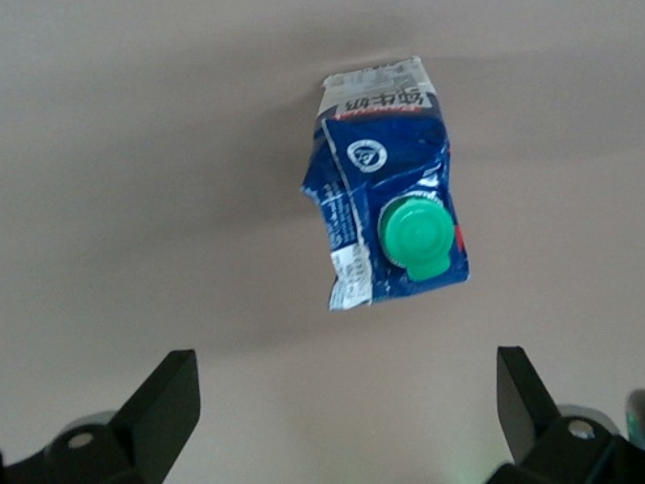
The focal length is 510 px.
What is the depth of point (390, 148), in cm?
22.5
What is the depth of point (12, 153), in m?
0.407
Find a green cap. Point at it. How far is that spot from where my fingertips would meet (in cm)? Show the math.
Where the fingertips would meet: at (347, 356), depth ≈ 16.4 cm
Green cap: at (414, 228), depth ≈ 21.5 cm
Ahead = object depth - fingertip depth = 21.5 - 16.4 = 5.1 cm
Right of the fingertips ≈ 2.5 cm
Down from the fingertips ≈ -3.6 cm
Distance = sqrt(ahead^2 + right^2 + down^2) = sqrt(5.1^2 + 2.5^2 + (-3.6)^2) = 6.7 cm
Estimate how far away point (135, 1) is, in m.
0.366
